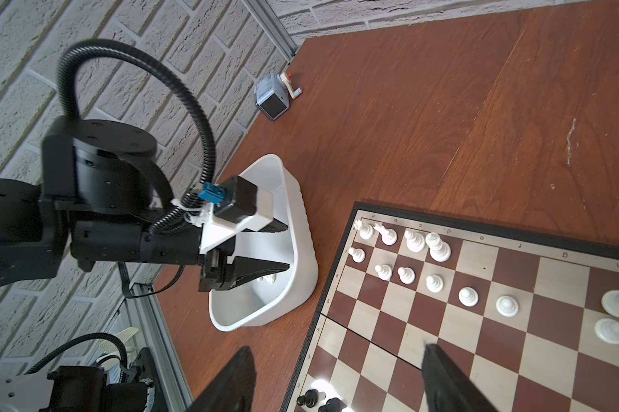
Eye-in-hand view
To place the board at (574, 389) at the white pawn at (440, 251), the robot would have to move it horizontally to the left in the image.
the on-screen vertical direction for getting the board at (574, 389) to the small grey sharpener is up
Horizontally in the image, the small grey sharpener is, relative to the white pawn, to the left.
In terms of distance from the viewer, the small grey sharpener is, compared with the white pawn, farther.
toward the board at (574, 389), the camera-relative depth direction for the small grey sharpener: closer
